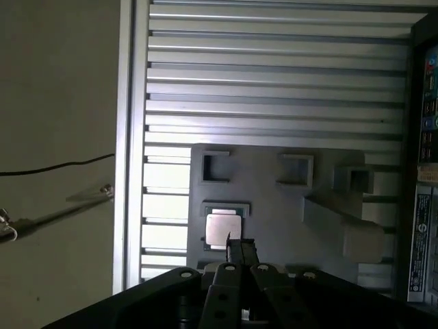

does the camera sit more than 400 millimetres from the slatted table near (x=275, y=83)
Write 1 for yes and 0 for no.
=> 0
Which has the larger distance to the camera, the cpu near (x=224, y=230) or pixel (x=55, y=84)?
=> pixel (x=55, y=84)
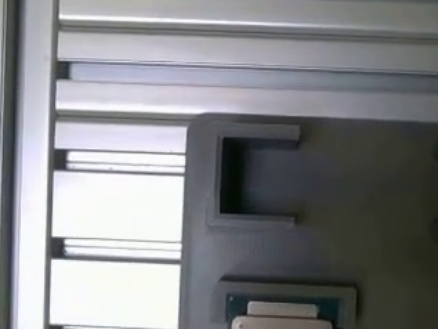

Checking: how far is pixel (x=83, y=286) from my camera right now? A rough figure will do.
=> 248 millimetres
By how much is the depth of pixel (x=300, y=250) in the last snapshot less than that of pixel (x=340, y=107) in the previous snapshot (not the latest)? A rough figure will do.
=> 107 millimetres
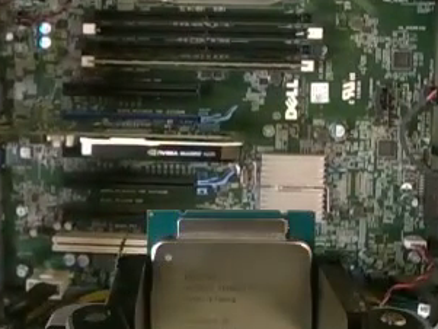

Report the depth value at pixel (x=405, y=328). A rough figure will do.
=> 113 millimetres
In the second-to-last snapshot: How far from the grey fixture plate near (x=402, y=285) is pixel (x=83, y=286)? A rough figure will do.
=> 142 millimetres
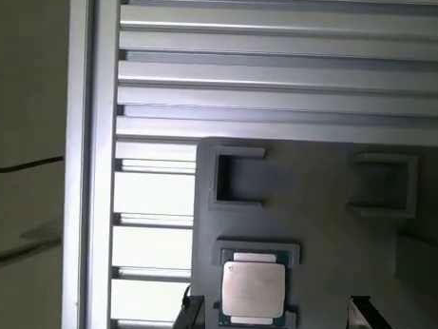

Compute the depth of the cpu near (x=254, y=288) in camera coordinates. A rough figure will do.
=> 246 millimetres
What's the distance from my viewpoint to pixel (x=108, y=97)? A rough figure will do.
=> 282 millimetres
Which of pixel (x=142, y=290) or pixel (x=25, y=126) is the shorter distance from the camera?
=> pixel (x=142, y=290)
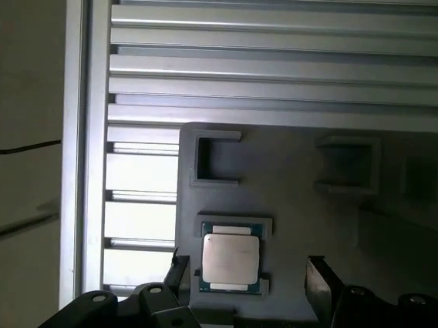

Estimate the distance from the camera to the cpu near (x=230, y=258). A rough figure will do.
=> 226 millimetres
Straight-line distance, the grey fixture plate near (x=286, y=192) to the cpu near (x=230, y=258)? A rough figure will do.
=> 67 millimetres
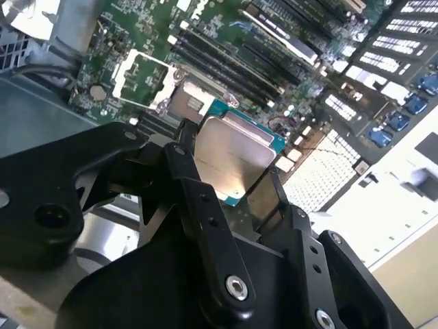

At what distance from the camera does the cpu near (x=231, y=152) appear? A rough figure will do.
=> 138 millimetres
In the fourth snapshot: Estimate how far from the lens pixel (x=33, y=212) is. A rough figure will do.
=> 1147 millimetres
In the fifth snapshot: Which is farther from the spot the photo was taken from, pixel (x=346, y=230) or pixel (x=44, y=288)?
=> pixel (x=44, y=288)
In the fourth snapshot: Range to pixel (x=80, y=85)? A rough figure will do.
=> 283 millimetres
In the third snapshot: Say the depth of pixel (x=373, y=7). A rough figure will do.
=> 374 millimetres
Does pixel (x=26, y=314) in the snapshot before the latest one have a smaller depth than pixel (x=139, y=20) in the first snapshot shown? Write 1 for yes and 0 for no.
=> 0
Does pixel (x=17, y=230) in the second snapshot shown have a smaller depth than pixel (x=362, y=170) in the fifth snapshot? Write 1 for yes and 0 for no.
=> 0
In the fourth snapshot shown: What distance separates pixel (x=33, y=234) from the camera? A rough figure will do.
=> 1145 millimetres
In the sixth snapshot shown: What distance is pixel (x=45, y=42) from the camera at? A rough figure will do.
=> 331 millimetres
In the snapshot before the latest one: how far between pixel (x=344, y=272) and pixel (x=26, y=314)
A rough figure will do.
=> 1280 millimetres
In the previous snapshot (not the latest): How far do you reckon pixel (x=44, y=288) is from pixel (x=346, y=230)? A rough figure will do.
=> 1208 millimetres
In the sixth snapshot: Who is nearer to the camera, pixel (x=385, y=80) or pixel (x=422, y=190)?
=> pixel (x=385, y=80)
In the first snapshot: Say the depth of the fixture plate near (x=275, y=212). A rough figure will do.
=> 338 millimetres
